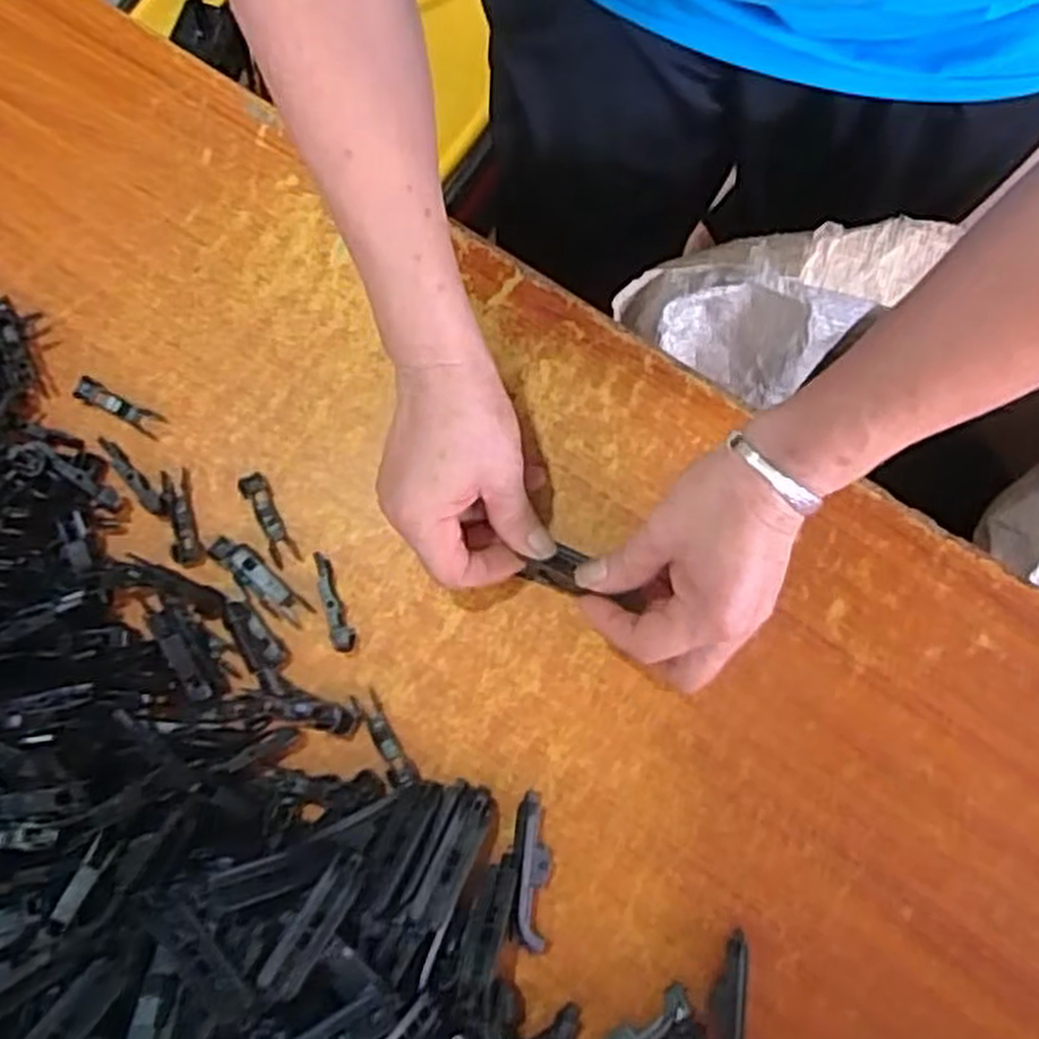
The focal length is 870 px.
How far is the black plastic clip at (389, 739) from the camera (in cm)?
46.7
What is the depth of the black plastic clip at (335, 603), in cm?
48.0
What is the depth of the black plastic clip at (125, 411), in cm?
50.9
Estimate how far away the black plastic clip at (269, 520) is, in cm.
49.2
